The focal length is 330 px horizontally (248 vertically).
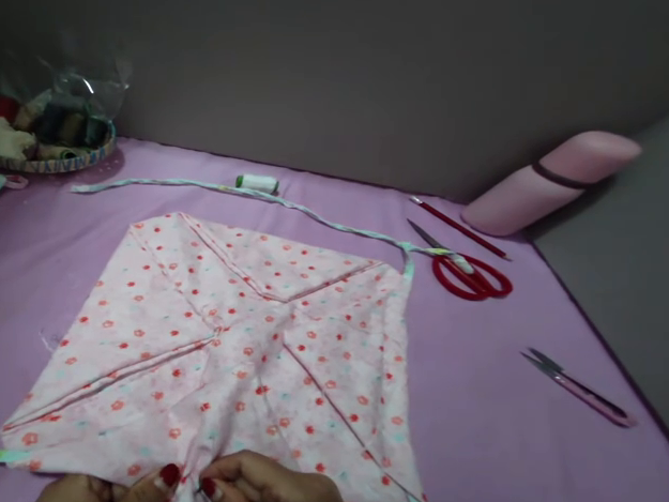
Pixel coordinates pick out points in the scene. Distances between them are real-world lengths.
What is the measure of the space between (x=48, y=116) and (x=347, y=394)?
1.708 feet

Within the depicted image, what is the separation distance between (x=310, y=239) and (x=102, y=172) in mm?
288

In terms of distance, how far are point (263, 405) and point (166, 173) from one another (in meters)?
0.39

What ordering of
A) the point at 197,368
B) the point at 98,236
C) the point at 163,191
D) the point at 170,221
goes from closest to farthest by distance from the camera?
1. the point at 197,368
2. the point at 98,236
3. the point at 170,221
4. the point at 163,191

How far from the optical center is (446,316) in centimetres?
43.7

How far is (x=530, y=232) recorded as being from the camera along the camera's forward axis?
24.76 inches

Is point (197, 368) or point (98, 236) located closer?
point (197, 368)

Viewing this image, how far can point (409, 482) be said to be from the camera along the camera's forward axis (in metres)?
0.25

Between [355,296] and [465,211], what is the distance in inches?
12.63

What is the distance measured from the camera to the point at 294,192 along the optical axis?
49.6 centimetres

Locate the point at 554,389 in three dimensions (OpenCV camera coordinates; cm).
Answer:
(19.9, 18.2, 41.3)

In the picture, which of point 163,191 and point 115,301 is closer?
point 115,301

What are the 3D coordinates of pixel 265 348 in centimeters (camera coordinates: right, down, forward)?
(-5.2, 10.7, 27.1)

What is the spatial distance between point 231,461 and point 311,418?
88 mm

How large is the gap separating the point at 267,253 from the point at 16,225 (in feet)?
0.88

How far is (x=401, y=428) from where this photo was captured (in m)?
0.29

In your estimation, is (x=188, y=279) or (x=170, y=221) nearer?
(x=188, y=279)

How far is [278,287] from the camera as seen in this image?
32.9 cm

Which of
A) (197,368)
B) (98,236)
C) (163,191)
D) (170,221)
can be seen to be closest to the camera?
(197,368)

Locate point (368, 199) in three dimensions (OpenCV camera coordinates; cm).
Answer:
(4.1, -9.7, 55.7)

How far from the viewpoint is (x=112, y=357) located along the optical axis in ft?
0.65

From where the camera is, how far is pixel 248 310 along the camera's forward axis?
0.963 ft

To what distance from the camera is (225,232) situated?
1.193 feet
